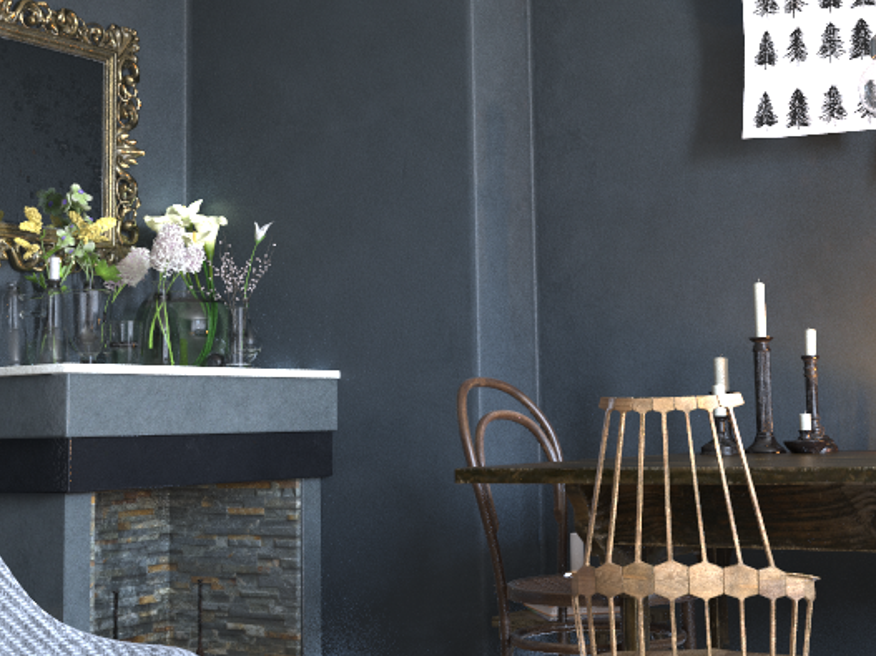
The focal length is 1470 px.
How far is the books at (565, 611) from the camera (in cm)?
382.6
